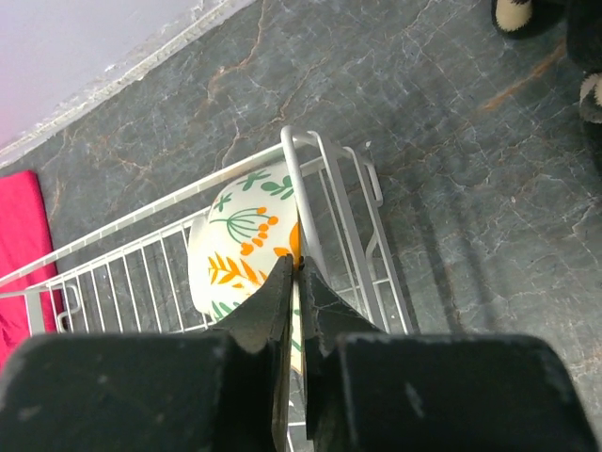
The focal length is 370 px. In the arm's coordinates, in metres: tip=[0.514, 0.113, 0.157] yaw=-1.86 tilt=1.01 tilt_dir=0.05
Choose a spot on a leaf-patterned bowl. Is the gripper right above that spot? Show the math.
Leaf-patterned bowl: pixel (249, 228)
Going straight down, the gripper lands at: (382, 255)
Offset right in the image ≈ -0.025 m
Offset up in the image ≈ 0.017 m
Image right, in the arm's axes = (cos(yaw), sin(yaw)) = (cos(-1.86), sin(-1.86)) = (-0.285, -0.958)
Image up, in the arm's axes = (-sin(yaw), cos(yaw)) = (0.958, -0.285)
Move = offset right · image right + offset up · image up = -0.025 · (-0.285, -0.958) + 0.017 · (0.958, -0.285) = (0.023, 0.019) m
New position = tip + move = (0.514, 0.113) + (0.023, 0.019) = (0.537, 0.132) m
Length of the move = √(0.023² + 0.019²) = 0.030 m
Lined up (within 0.02 m)? 0.030 ≥ 0.02, so no
